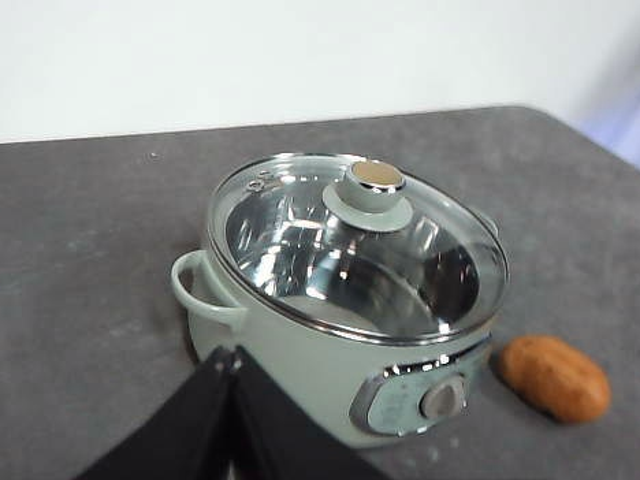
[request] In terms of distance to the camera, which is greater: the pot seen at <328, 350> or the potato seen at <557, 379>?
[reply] potato
